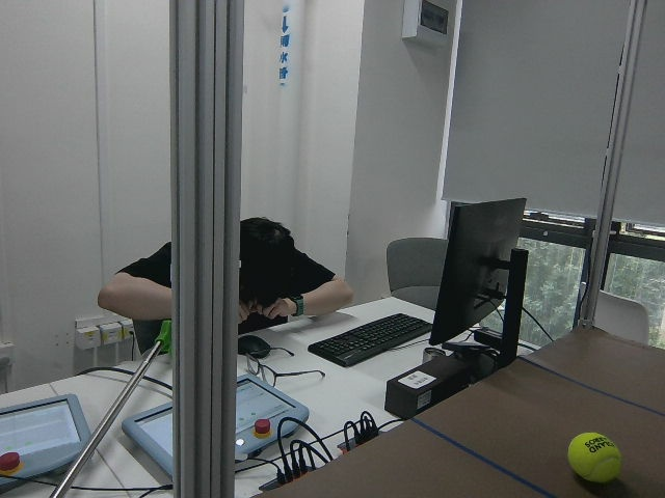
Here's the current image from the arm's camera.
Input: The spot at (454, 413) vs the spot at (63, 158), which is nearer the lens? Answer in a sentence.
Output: Checking the spot at (454, 413) against the spot at (63, 158), the one with less depth is the spot at (454, 413).
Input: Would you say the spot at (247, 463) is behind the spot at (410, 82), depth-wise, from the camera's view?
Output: no
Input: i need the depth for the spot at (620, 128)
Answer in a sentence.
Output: From the viewpoint of this photo, the spot at (620, 128) is 4.1 feet away.
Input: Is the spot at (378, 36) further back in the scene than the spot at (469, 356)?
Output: yes
